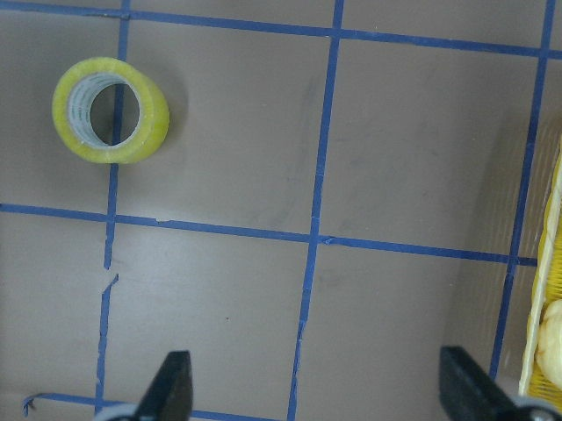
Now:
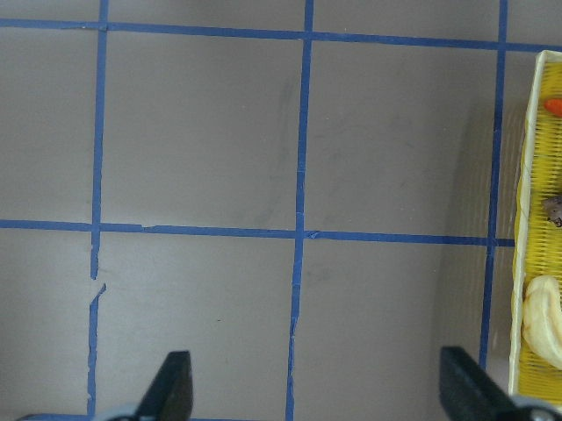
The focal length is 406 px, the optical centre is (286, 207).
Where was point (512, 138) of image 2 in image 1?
[545, 152]
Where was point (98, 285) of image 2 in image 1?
[111, 275]
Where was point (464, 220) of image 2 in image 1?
[486, 236]
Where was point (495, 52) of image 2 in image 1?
[536, 59]
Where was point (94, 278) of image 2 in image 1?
[107, 268]
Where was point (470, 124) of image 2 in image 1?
[501, 135]
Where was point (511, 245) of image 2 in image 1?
[533, 264]
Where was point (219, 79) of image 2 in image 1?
[240, 74]
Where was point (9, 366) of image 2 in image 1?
[23, 346]
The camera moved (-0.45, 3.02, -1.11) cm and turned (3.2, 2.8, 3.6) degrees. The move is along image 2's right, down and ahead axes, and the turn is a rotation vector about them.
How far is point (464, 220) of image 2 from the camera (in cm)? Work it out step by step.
Same point in image 1: (486, 236)
Lens distortion: small
Corrected for the turn = (486, 236) rotated by (-3.2, -2.8, -3.6) degrees = (465, 246)
Parallax in y = 246 − 220 = 26 px
Pixels from centre = 246 − 207 = 39 px
Depth = (focal length × move down − pixels from centre × move ahead) ÷ parallax = (406 × 3.02 − 39 × (-1.11)) ÷ 26 = (1226.12 − (-43.29)) ÷ 26 = 1269.41 ÷ 26 = 48.8 cm
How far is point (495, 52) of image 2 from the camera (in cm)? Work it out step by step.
Same point in image 1: (536, 59)
Lens distortion: small
Corrected for the turn = (536, 59) rotated by (-3.2, -2.8, -3.6) degrees = (496, 74)
Parallax in y = 74 − 52 = 22 px
Pixels from centre = 74 − 207 = -133 px
Depth = (focal length × move down − pixels from centre × move ahead) ÷ parallax = (406 × 3.02 − (-133) × (-1.11)) ÷ 22 = (1226.12 − 147.63) ÷ 22 = 1078.49 ÷ 22 = 49.0 cm
